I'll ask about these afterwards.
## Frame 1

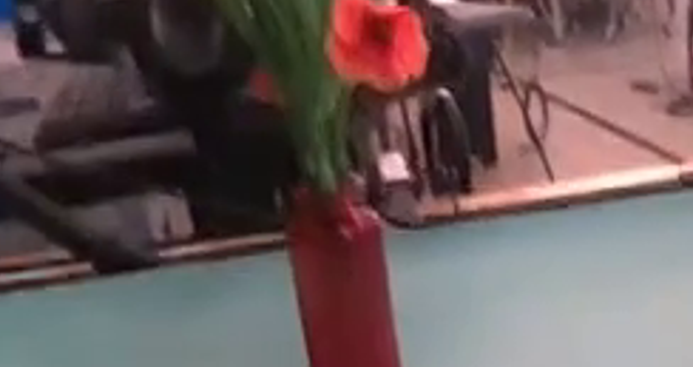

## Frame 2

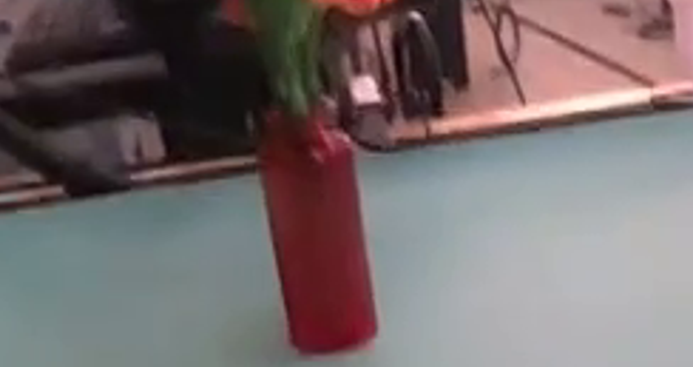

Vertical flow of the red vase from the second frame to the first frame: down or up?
down
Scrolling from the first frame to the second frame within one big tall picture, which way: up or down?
down
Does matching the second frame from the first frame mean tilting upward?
no
